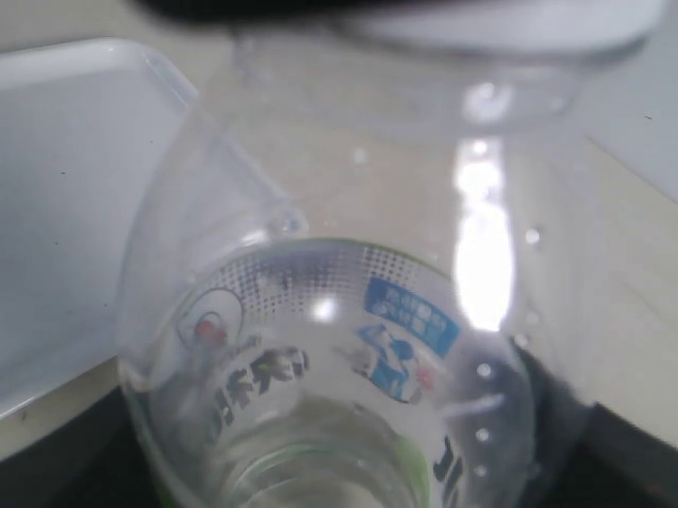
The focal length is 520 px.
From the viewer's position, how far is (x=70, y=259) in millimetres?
248

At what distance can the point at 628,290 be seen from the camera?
36.0 centimetres

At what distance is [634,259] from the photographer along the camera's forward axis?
0.38 metres

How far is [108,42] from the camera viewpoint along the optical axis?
0.34 meters

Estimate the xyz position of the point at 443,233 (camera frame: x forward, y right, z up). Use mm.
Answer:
(333, 68, 0)

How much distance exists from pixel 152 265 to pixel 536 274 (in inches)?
9.11

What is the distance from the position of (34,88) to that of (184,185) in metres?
0.11

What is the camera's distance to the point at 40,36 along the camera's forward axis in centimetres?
33.8

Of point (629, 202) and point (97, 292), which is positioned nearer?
point (97, 292)

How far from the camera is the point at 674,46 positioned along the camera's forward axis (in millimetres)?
389

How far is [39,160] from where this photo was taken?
0.28 m

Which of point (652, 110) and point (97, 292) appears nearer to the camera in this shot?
point (97, 292)

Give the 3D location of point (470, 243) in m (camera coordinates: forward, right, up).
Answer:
(0.333, 0.085, -0.007)

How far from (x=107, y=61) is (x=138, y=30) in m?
0.05

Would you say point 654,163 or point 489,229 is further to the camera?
point 654,163

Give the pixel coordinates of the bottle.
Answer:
(339, 361)

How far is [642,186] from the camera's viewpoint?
0.45 meters

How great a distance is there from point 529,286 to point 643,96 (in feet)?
0.70
